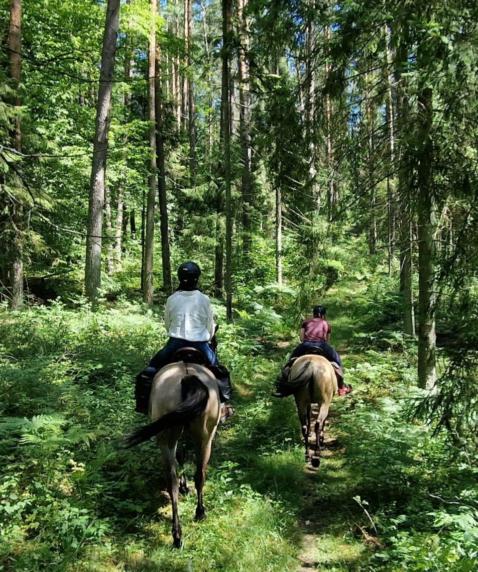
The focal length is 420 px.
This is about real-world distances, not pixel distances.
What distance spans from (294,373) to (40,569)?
4.01 meters

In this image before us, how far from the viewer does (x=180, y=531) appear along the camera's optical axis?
3.92 meters

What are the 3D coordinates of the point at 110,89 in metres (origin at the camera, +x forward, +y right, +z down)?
(12.21, -3.76, -5.75)

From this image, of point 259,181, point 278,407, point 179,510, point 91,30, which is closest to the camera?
point 179,510

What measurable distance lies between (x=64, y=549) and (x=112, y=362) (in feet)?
15.6

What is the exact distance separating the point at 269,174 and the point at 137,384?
4.90 metres

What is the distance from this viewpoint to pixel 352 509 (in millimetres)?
4719

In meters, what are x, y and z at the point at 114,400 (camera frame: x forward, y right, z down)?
(6.52, -1.94, 1.79)

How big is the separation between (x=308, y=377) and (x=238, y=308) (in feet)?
33.3

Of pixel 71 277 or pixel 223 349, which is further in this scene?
pixel 71 277

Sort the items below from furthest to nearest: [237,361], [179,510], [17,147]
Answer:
[17,147] > [237,361] > [179,510]

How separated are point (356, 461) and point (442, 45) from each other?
5.02 meters

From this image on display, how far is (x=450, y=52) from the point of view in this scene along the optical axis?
14.1 feet

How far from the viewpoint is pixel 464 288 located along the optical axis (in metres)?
4.66

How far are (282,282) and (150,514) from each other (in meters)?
16.8

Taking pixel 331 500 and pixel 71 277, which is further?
pixel 71 277

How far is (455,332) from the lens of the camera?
4.39m

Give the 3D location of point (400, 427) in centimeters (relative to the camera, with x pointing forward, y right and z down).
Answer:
(577, 223, 196)

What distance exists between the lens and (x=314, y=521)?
459 centimetres

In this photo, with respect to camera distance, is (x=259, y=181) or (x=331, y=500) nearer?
(x=331, y=500)

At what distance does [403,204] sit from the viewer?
7.05 meters

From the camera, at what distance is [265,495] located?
490 centimetres

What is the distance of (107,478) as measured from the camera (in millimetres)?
4789
